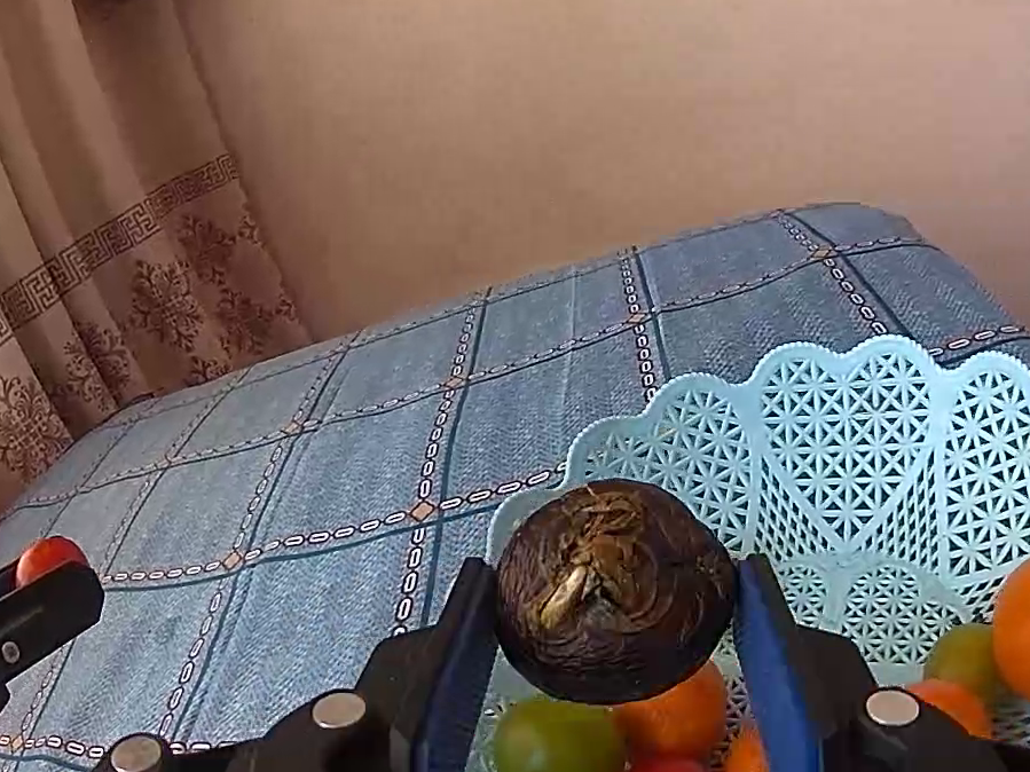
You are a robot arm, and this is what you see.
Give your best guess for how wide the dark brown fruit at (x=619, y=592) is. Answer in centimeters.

The dark brown fruit at (x=619, y=592): about 3.9 centimeters.

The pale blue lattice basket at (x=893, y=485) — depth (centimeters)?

Depth: 24.6 centimeters.

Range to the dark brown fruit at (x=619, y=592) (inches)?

It's roughly 4.2 inches from the lens.

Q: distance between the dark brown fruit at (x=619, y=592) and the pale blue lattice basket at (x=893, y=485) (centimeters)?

17.3 centimeters

